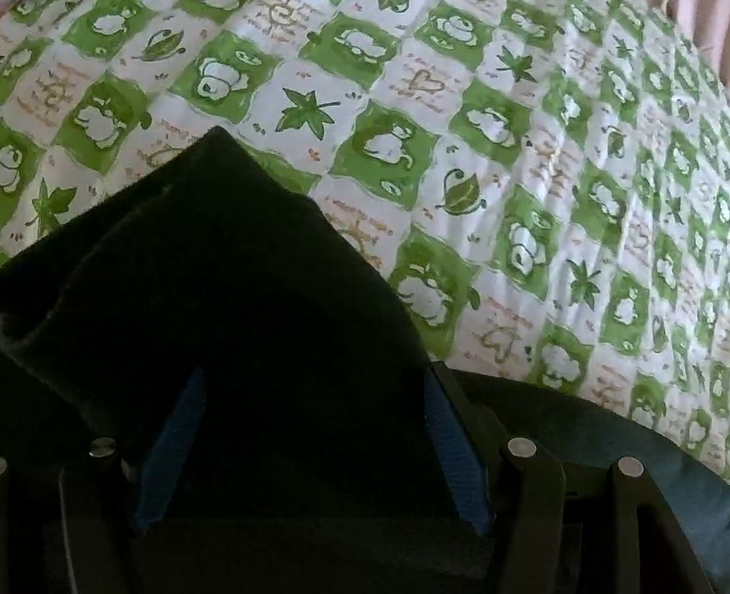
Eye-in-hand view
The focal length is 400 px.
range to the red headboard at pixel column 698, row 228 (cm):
can't see any red headboard
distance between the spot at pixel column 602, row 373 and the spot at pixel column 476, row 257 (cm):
9.8
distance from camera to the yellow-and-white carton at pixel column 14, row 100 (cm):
not in view
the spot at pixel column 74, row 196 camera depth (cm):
12.8
